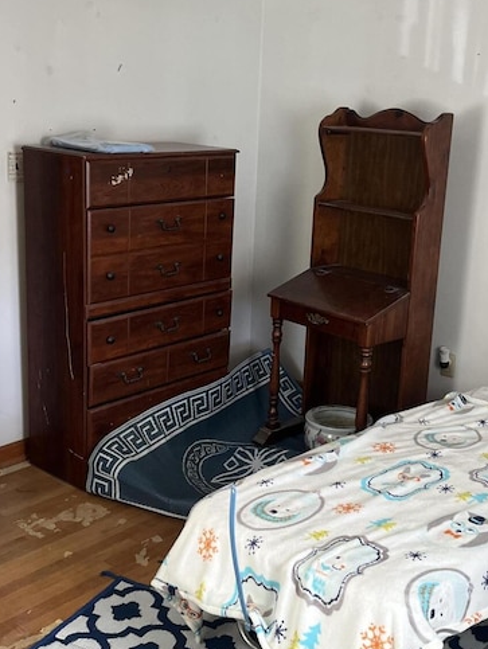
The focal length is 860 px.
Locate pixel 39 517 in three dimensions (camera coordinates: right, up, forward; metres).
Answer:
(-0.80, -0.76, 3.38)

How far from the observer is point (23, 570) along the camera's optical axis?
301 cm

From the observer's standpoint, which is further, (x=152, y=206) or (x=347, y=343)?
(x=347, y=343)

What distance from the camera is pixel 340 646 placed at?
2.07 m

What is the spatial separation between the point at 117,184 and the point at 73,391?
87 cm

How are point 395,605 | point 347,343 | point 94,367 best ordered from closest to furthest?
point 395,605, point 94,367, point 347,343

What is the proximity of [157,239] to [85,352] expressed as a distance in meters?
0.57

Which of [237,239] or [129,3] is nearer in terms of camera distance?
[129,3]

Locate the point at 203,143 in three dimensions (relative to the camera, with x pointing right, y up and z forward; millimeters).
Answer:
(-204, 921, 4354)

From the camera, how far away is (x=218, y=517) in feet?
7.87

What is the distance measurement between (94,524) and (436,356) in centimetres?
178

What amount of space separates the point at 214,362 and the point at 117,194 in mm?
1037

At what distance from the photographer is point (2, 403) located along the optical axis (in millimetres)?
3756

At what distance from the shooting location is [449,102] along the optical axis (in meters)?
3.83

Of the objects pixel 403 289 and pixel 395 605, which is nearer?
pixel 395 605

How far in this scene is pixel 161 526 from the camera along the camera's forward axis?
3.33 m

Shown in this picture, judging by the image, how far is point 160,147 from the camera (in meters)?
3.78

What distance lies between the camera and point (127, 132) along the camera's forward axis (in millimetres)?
3969

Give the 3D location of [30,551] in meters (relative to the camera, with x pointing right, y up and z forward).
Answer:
(-0.78, -0.82, 3.14)

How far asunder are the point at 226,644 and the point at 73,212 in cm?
167

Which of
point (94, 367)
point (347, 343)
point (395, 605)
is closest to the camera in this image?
point (395, 605)

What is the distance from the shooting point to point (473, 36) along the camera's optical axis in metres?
3.69

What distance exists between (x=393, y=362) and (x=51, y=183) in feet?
5.75
